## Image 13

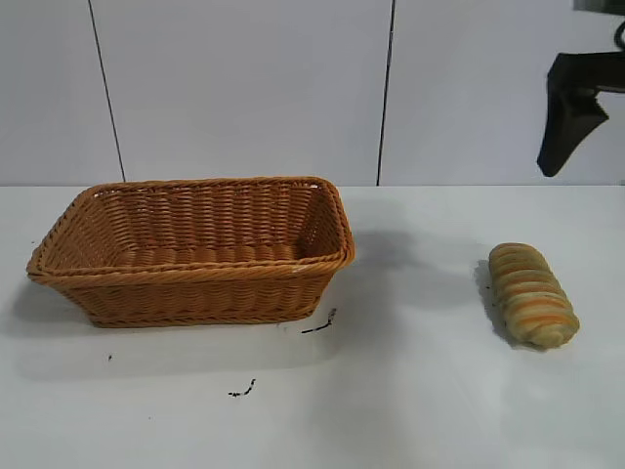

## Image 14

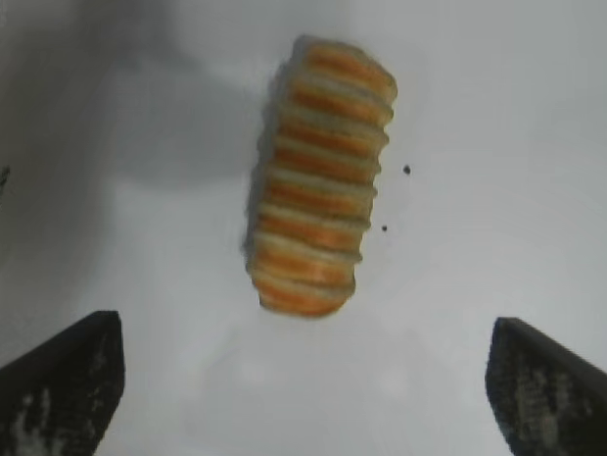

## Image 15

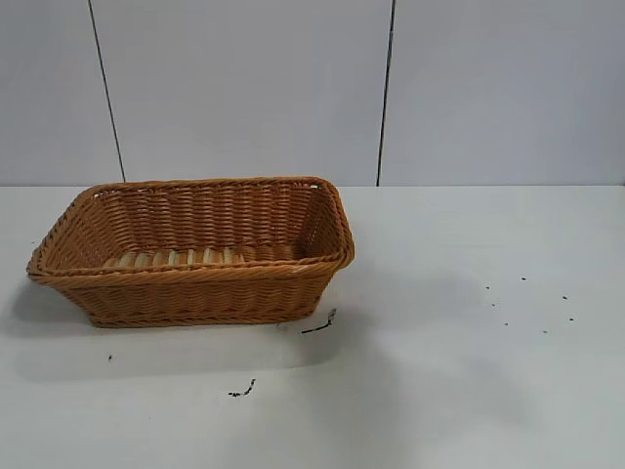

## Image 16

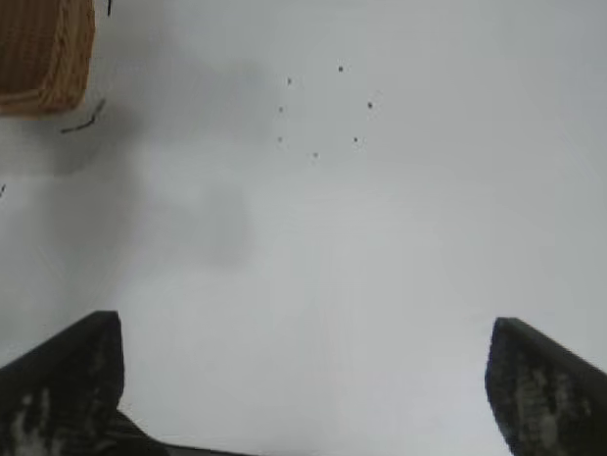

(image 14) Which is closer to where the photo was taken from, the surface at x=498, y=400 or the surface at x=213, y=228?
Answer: The nearer one is the surface at x=498, y=400.
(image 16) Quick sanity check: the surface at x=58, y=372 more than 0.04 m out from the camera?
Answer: Yes.
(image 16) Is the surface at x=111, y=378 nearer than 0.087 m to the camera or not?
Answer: No.
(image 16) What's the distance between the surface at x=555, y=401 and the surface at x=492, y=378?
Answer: Close to 0.026 m.
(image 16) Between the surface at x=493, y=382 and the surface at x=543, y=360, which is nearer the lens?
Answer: Going with the surface at x=543, y=360.
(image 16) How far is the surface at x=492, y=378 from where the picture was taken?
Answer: Estimated at 0.120 m.
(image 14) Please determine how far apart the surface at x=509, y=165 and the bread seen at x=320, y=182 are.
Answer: Approximately 0.091 m.
